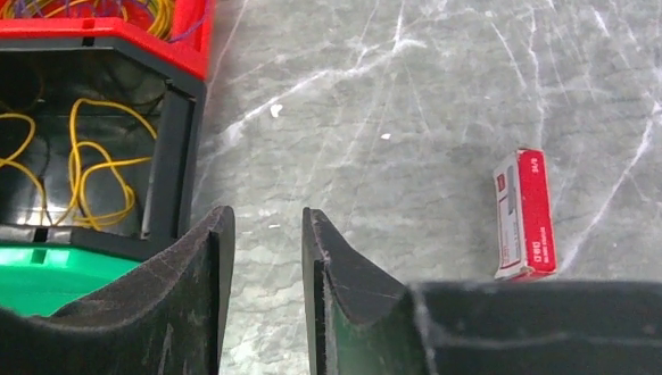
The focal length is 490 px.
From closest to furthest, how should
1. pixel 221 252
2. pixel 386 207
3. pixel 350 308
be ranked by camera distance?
pixel 350 308, pixel 221 252, pixel 386 207

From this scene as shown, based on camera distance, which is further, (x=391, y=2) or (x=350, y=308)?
(x=391, y=2)

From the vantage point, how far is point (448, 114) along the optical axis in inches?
13.30

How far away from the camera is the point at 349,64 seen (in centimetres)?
34.9

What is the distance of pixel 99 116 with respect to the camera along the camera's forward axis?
327 millimetres

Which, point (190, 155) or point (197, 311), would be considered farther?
point (190, 155)

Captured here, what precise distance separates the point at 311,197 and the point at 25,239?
16.3 cm

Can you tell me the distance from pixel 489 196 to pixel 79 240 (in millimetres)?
238

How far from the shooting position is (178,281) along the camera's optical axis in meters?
0.088

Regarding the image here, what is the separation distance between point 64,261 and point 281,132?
0.524 ft

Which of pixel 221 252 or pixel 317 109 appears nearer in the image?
pixel 221 252

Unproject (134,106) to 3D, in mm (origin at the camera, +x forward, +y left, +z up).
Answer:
(317, 131, 54)

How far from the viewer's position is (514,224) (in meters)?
0.286

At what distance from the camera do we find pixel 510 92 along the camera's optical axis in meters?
0.344

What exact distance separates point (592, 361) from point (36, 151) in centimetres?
36.0

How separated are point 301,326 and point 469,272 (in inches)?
4.08

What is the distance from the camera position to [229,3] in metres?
0.365

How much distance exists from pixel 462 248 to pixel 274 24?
206 mm

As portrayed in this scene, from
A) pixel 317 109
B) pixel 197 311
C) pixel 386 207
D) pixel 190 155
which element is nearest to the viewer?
pixel 197 311

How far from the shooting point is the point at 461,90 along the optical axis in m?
0.344

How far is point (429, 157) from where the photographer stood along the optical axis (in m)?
0.327

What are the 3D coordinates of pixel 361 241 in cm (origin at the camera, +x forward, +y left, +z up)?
(30.8, -1.8, -3.3)

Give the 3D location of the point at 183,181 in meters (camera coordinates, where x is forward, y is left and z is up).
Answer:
(0.283, 0.087, 0.004)
